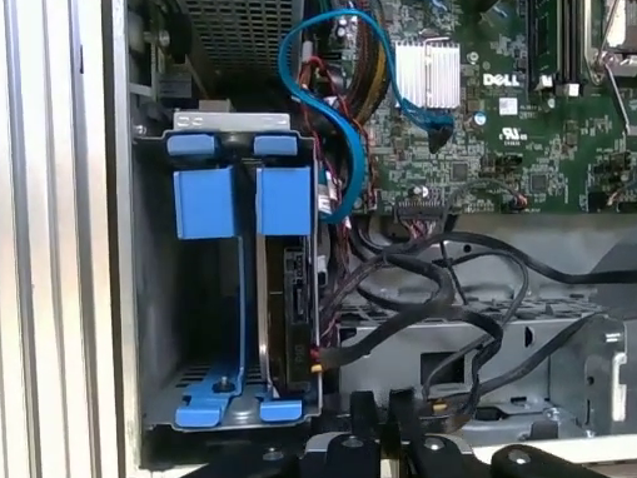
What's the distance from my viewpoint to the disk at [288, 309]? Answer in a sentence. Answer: From where the picture was taken, the disk at [288, 309] is about 20.0 cm away.
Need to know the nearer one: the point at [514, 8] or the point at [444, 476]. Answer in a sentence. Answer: In the comparison between the point at [514, 8] and the point at [444, 476], the closer to the camera is the point at [444, 476].
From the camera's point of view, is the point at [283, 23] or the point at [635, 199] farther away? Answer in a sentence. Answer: Between the point at [635, 199] and the point at [283, 23], the more distant from the lens is the point at [635, 199].
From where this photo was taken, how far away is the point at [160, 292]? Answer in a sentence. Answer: The distance between the lens and the point at [160, 292] is 22.8 cm.
